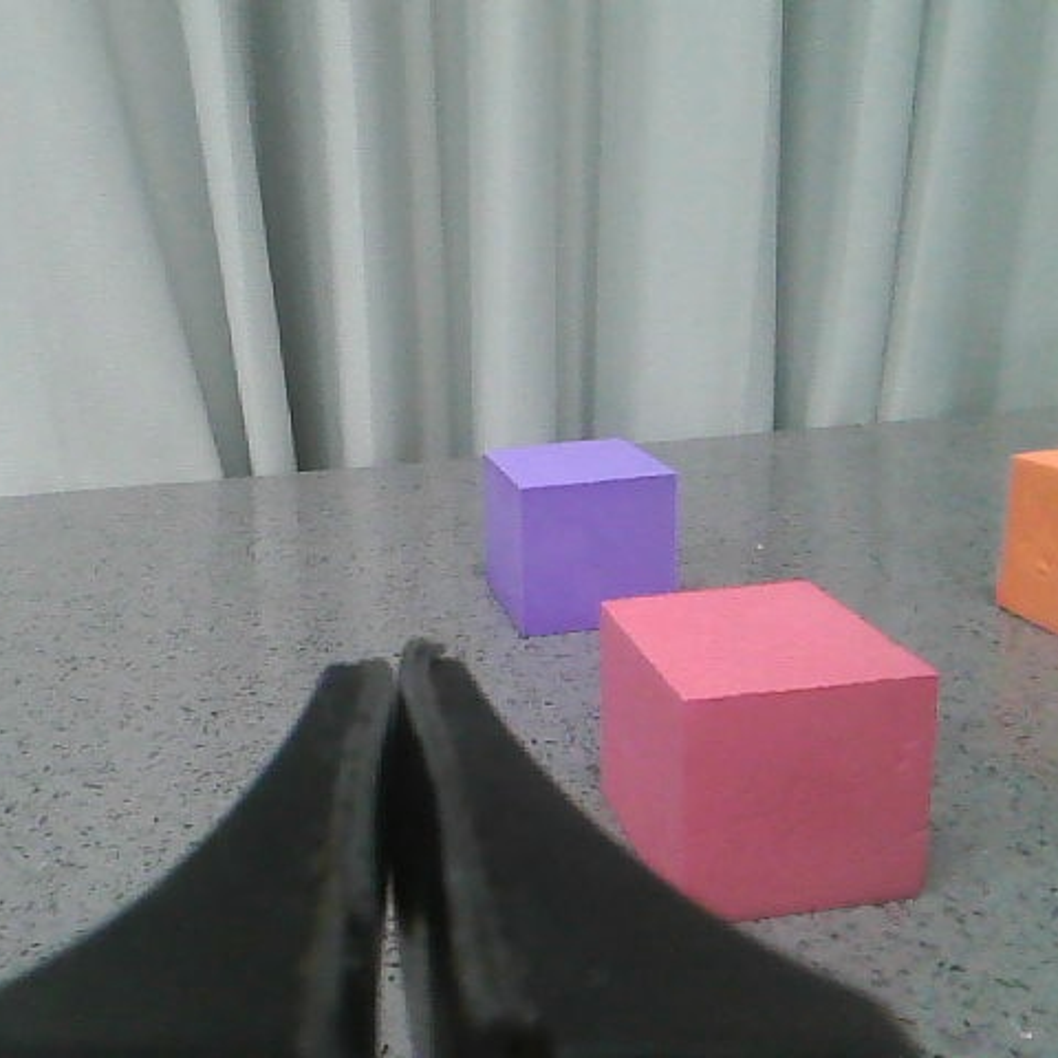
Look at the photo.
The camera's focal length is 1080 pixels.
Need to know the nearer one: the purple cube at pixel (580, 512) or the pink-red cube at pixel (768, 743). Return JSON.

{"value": "pink-red cube"}

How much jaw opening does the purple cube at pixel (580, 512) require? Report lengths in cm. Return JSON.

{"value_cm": 7.5}

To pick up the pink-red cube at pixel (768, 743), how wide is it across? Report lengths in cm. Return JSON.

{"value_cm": 8.2}

